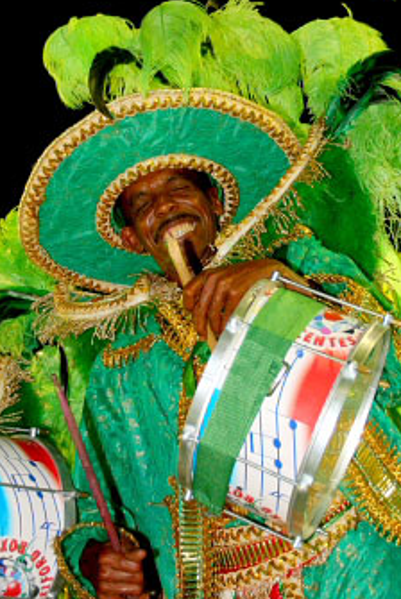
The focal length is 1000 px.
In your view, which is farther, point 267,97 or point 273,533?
point 267,97

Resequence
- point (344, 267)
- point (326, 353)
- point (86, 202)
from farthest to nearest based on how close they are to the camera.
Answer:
point (86, 202) > point (344, 267) > point (326, 353)

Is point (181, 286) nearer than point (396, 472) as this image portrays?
No

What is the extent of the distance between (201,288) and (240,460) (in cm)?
43

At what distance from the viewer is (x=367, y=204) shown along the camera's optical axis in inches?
99.0

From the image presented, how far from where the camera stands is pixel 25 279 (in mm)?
3262

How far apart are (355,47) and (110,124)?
0.71 m

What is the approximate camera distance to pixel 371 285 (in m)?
2.36

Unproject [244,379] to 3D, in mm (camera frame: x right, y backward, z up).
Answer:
(84, -1917, -151)

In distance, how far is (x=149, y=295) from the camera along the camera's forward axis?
273 cm

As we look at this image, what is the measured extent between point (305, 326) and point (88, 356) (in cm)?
130

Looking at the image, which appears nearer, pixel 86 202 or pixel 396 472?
pixel 396 472

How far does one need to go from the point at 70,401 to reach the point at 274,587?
1.16 m

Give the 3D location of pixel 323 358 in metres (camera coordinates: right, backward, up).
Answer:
(0.23, -1.91, -0.11)

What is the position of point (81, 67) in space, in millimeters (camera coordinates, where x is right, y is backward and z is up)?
(-307, -2548, 599)

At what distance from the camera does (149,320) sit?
2770 millimetres

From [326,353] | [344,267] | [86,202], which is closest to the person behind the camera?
[326,353]

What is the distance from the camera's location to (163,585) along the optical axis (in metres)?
2.69

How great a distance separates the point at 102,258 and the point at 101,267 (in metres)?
0.05

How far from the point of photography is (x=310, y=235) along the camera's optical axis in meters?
2.46

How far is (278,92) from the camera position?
274 centimetres

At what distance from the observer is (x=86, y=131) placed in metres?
2.50

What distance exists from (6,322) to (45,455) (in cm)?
54
